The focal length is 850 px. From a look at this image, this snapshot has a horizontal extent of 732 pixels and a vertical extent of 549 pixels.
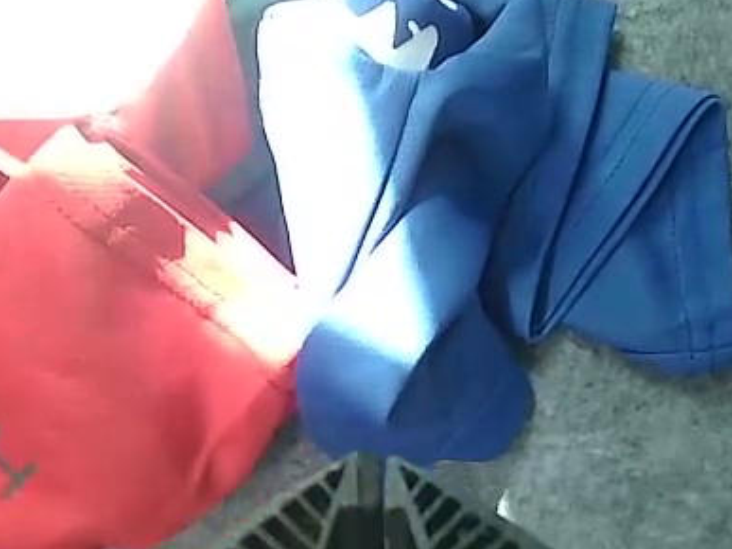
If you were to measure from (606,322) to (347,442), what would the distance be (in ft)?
0.309

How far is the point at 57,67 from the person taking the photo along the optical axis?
0.707 ft

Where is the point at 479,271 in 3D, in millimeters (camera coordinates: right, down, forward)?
(30, -1, 227)

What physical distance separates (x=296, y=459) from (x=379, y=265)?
0.105 m

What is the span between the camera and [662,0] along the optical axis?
0.915 feet

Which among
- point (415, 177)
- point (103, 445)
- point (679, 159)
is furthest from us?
point (679, 159)

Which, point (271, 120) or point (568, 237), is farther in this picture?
point (568, 237)

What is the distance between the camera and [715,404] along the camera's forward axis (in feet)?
0.854

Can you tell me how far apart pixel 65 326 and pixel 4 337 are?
16 mm

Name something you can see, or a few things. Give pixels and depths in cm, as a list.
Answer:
- blue shirt [585, 205]: 26.2 cm
- red shirt [38, 396]: 23.1 cm

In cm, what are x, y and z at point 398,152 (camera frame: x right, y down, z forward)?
(0.8, -2.9, 20.7)

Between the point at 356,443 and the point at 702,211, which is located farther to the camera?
the point at 702,211

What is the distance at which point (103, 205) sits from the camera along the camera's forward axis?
0.214 meters

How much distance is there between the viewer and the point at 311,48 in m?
0.214

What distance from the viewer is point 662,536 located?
0.258 m

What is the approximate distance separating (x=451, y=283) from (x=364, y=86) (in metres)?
0.052

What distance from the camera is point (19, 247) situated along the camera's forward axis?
0.720 ft

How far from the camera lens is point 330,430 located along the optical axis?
0.720ft
